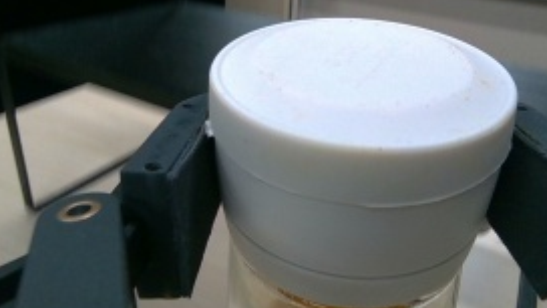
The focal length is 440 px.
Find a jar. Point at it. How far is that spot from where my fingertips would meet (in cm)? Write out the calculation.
Where the fingertips would meet: pixel (343, 118), depth ≈ 11.2 cm
Jar: pixel (356, 154), depth ≈ 6.4 cm
Forward = object depth − fingertip depth = 6.4 − 11.2 = -4.8 cm
Right of the fingertips ≈ -0.2 cm
Down from the fingertips ≈ 0.2 cm
Straight-line distance = √(forward² + right² + down²) = √((-4.8)² + (-0.2)² + 0.2²) = 4.8 cm
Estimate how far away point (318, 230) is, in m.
0.070
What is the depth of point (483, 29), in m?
1.351
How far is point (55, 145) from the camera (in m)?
0.489
